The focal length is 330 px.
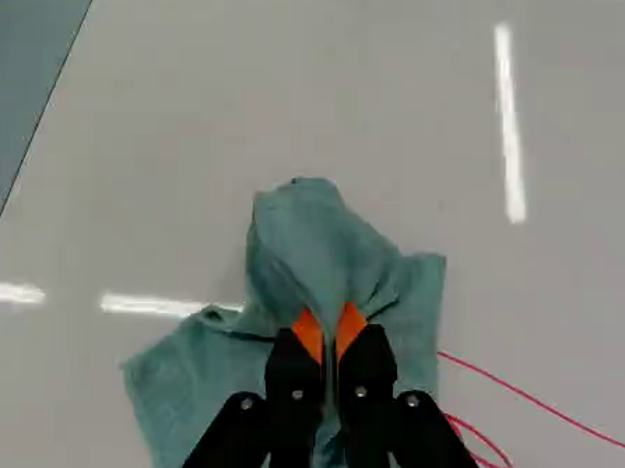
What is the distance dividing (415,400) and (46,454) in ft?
0.73

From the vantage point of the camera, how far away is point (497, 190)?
0.829 ft

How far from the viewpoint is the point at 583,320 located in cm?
21.0

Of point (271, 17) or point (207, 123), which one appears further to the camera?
point (271, 17)

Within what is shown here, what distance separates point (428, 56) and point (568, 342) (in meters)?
0.26

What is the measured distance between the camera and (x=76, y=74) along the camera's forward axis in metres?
0.32

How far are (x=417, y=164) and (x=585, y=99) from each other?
16.6cm

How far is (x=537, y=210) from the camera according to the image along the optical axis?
24.5 centimetres

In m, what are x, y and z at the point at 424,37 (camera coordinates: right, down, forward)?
(0.106, -0.184, 0.321)

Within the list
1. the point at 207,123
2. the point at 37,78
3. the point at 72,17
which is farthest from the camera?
the point at 72,17

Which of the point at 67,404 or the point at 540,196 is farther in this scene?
the point at 540,196

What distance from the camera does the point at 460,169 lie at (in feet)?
0.86

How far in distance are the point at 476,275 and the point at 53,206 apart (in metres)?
0.32

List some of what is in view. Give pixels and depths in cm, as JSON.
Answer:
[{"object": "bench", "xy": [144, 122], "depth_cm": 29.3}, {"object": "green towel", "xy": [195, 387], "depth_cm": 19.4}]

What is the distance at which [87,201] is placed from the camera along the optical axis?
0.27m

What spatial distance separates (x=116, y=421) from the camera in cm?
19.9

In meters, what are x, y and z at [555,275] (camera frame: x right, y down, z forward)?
(0.171, 0.029, 0.224)

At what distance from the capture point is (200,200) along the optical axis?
26.0 centimetres
